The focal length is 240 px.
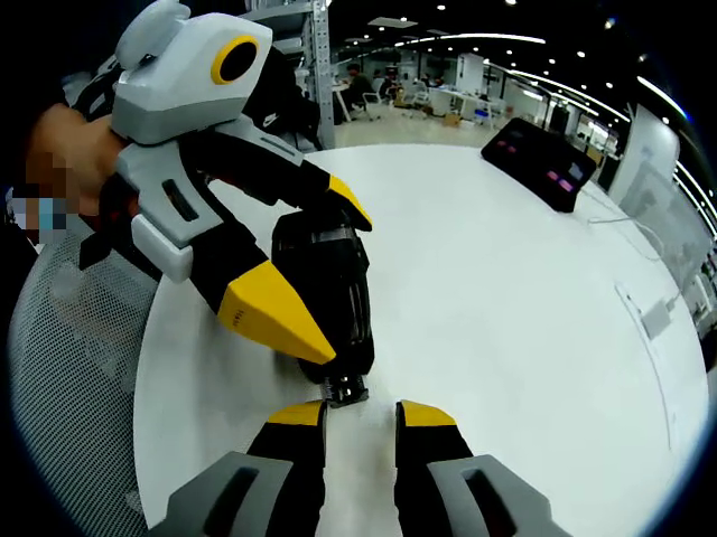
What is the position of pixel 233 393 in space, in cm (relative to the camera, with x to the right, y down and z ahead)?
(-9.3, 7.9, 14.1)

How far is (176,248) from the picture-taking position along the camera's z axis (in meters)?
0.07

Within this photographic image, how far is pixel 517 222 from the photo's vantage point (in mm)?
254

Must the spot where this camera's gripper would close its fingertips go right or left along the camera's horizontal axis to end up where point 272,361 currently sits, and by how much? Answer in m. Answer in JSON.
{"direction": "left", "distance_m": 0.069}

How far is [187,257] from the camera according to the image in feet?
0.23

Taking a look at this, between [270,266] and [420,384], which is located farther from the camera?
[420,384]

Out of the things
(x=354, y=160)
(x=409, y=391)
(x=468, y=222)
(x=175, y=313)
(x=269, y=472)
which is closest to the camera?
(x=269, y=472)

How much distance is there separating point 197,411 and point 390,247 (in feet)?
0.73

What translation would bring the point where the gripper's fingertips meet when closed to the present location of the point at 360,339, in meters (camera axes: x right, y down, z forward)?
(-0.005, -0.033, -0.004)

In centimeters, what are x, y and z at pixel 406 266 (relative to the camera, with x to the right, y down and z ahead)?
(4.0, -1.6, 20.9)

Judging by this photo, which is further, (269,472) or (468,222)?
(468,222)

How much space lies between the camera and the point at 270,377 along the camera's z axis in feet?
0.49

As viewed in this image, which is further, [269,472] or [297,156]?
[297,156]

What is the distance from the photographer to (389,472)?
10.9 cm

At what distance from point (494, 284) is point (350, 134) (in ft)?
9.58

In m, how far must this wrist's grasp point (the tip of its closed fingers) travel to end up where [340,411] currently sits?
0.03

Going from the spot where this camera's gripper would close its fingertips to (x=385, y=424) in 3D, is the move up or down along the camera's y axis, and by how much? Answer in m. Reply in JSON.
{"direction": "down", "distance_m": 0.026}

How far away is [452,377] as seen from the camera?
0.475 ft

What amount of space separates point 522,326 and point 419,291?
0.310 ft

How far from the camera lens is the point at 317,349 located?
9.1cm

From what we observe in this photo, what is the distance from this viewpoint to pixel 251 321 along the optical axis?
3.25 inches

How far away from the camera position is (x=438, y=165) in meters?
0.36

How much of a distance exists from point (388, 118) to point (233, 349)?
157.55 inches

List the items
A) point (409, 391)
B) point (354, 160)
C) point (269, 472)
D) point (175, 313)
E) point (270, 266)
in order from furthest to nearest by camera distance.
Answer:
point (354, 160) > point (175, 313) > point (409, 391) > point (270, 266) > point (269, 472)

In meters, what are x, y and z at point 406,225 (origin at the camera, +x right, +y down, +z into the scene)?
(0.049, -0.064, 0.249)

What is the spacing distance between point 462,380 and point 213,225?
168 millimetres

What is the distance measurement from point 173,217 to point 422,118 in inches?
168.74
